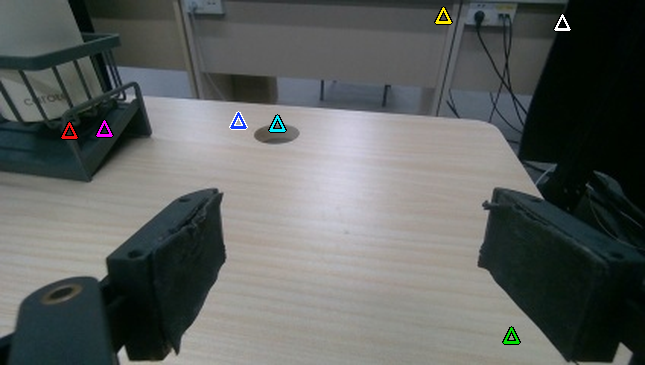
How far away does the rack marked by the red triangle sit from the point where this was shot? 0.266 m
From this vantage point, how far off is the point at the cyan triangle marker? 0.392 m
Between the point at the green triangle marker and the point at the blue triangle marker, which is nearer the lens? the point at the green triangle marker
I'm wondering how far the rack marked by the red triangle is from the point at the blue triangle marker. 0.171 m
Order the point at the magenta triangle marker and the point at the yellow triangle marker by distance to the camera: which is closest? the point at the magenta triangle marker
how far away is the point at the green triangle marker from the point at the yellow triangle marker 1.451 m
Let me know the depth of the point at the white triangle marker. 1.009 m
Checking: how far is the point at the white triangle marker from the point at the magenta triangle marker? 1.255 m
